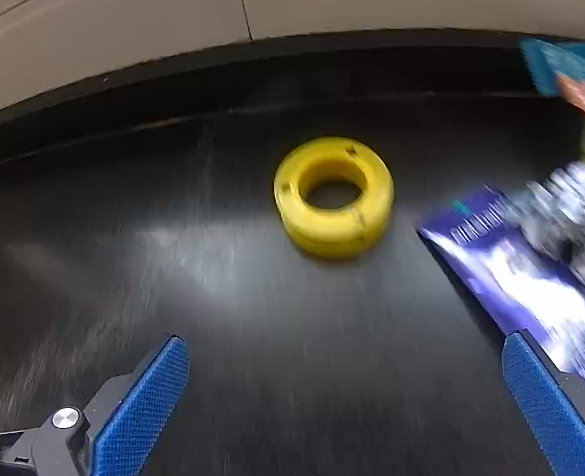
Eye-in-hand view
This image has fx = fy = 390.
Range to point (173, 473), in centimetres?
15.6 cm
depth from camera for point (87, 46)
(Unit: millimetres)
196 mm
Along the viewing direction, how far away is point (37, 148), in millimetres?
252 mm
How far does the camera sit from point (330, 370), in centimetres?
17.0 cm
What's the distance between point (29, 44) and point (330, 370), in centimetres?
26.0 cm
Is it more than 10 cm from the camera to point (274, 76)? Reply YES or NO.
YES
